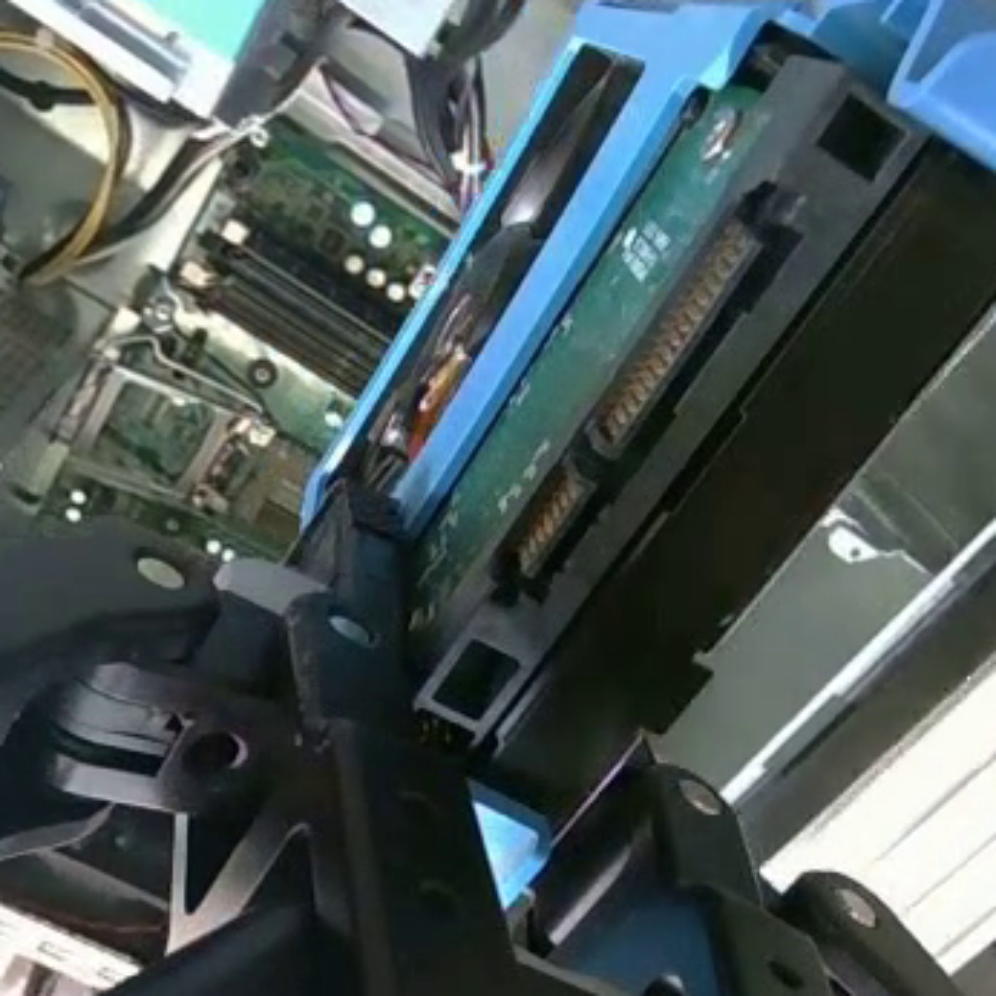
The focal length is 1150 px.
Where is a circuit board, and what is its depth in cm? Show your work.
Position in the image: (585, 358)
Opposite edges: (420, 628), (763, 113)
Apparent span = √((763 - 420)² + (628 - 113)²) = 619 px
Real span ≈ 6.0 cm
Distance from the camera = focal length · real span / apparent span = 1150 · 6.0 / 619 = 11.1 cm
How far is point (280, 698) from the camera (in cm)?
11.4
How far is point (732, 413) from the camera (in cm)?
10.8
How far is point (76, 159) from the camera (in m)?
0.405
